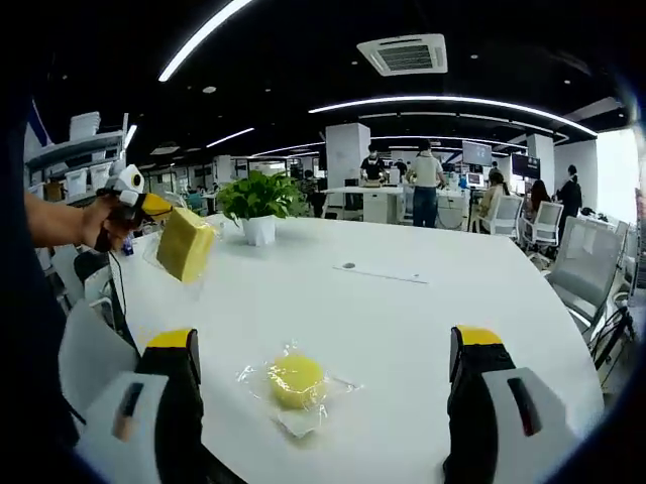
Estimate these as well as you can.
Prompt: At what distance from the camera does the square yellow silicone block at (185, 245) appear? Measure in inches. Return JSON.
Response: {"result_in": 8.8}

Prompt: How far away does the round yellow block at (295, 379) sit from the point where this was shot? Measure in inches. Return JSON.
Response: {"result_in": 9.1}

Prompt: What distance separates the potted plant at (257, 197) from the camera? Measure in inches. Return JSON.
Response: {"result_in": 31.7}

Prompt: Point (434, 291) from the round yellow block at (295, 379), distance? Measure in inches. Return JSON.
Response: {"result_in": 15.7}

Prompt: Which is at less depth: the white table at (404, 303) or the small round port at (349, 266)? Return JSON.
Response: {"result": "white table"}

